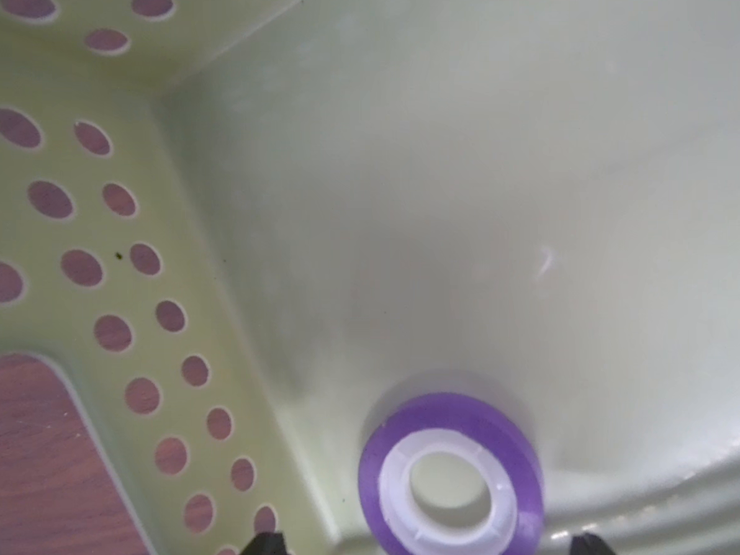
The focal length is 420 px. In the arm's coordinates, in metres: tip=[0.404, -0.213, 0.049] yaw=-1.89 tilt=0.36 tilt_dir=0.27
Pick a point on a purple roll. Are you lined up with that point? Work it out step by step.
Purple roll: at (452, 488)
Going straight down, the gripper lands at: (449, 470)
Error right in the picture ≈ 0.001 m
Error up in the picture ≈ -0.006 m
Picture right, in the arm's axes = (cos(yaw), sin(yaw)) = (cos(-1.89), sin(-1.89)) = (-0.314, -0.949)
Picture up, in the arm's axes = (-sin(yaw), cos(yaw)) = (0.949, -0.314)
Move = error right × picture right + error up × picture up = 0.001 × (-0.314, -0.949) + (-0.006) × (0.949, -0.314) = (-0.006, 0.001) m
Goal = tip + move = (0.404, -0.213) + (-0.006, 0.001) = (0.398, -0.212) m
Distance to move = √((-0.006)² + 0.001²) = 0.006 m
Lined up (within 0.02 m)? 0.006 < 0.02, so yes
